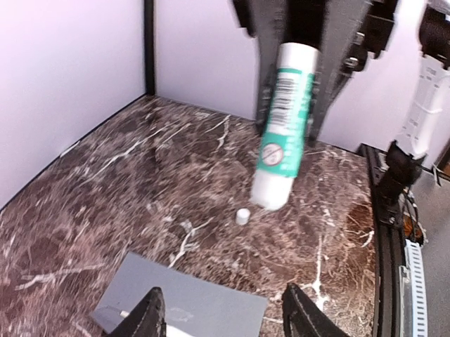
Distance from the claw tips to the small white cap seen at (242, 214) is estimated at 308 mm.
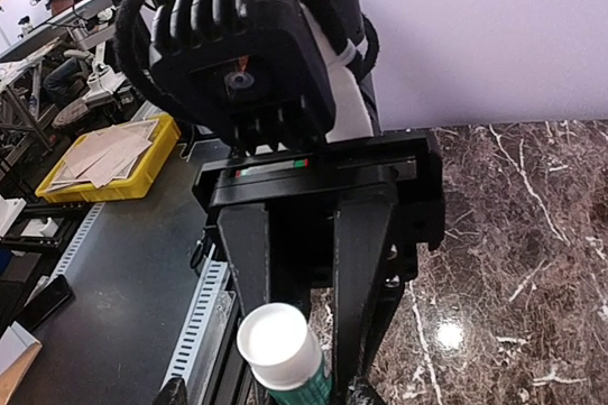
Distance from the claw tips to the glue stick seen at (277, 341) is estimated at 18 mm.
